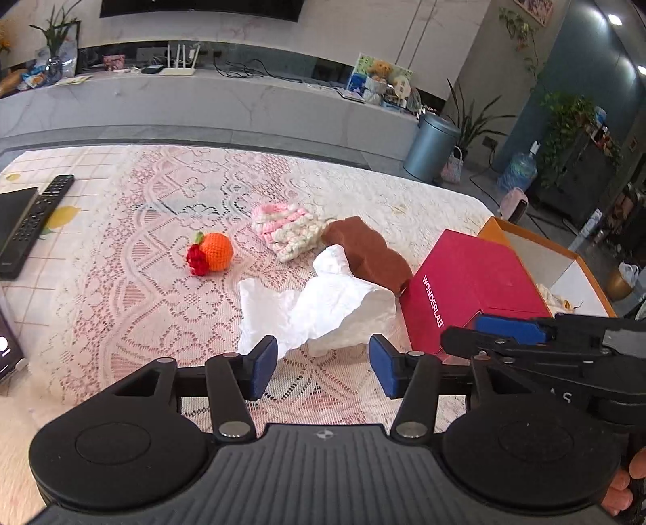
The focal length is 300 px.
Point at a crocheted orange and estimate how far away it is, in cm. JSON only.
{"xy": [214, 253], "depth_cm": 30.4}
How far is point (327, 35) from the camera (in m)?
1.38
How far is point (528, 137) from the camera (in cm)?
202.7
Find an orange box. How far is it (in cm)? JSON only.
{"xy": [545, 250], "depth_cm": 43.9}
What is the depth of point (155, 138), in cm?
127.4
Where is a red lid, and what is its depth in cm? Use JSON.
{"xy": [477, 291], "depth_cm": 24.7}
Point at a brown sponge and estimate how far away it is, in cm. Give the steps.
Position in the image: (370, 255)
Edge pixels: (333, 221), (402, 290)
Apparent size = √((402 − 333)² + (290 − 221)²) = 98 px
True size ≈ 12.0 cm
Distance from the camera = focal length × true size / apparent size = 300 × 12.0 / 98 = 36.7 cm
